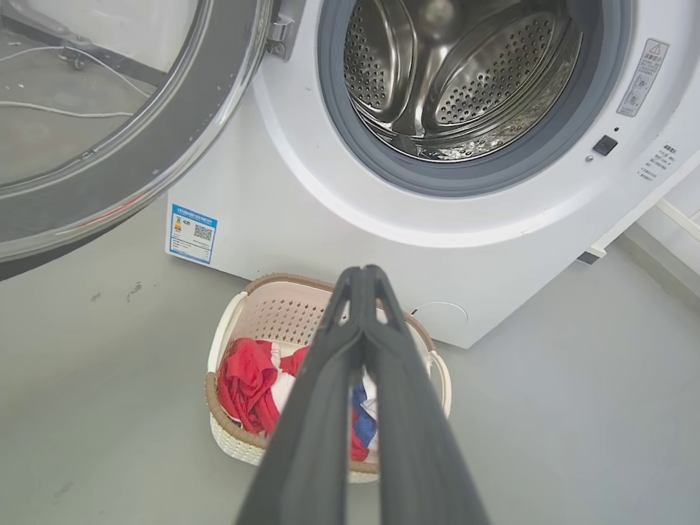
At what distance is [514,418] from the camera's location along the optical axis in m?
0.697

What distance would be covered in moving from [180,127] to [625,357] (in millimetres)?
1206

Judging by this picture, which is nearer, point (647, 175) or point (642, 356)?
point (647, 175)

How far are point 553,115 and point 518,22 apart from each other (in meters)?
0.364

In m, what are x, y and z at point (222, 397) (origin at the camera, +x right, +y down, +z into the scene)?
(-0.149, 0.158, 0.436)

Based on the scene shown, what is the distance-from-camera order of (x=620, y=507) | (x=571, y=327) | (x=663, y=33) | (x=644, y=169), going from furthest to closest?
(x=571, y=327) → (x=620, y=507) → (x=644, y=169) → (x=663, y=33)

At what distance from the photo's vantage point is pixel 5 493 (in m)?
0.392

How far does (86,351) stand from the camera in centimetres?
51.5

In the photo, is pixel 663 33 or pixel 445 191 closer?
pixel 663 33

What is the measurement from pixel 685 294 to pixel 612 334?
0.746 m

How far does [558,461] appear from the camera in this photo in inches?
26.13

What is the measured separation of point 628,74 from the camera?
1.195 ft

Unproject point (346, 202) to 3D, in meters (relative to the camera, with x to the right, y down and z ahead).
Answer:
(-0.005, -0.088, 0.526)

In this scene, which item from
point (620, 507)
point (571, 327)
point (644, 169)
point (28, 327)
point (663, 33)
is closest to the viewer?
point (663, 33)

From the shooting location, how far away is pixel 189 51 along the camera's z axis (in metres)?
0.280

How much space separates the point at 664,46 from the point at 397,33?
0.480 m

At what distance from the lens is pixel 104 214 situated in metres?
0.265

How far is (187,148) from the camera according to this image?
0.276 m

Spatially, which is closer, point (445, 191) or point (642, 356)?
point (445, 191)

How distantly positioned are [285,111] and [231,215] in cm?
18.4

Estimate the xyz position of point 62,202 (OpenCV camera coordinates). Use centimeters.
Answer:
(-20.5, -4.3, 26.4)

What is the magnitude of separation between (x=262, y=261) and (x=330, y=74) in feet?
1.044

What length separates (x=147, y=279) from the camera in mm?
619
